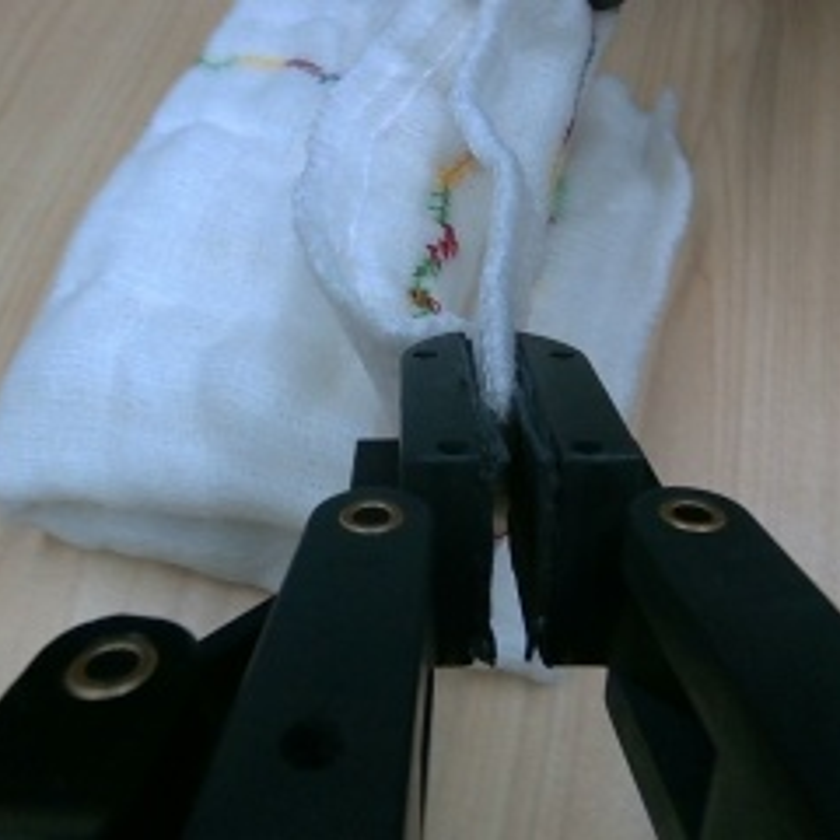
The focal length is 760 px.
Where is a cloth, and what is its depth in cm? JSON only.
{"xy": [194, 425], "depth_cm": 13.8}
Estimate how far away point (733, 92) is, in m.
0.212
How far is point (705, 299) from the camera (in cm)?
18.0
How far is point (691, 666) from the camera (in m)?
0.062
